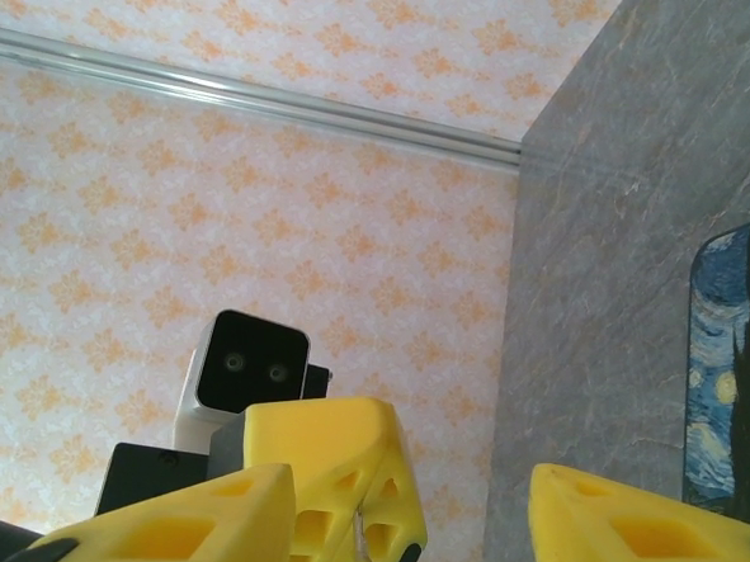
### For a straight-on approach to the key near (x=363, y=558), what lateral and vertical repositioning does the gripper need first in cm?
1.2 cm left / 3.8 cm down

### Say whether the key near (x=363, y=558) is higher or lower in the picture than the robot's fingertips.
Lower

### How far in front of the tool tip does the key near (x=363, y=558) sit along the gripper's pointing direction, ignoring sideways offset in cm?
About 1.3 cm

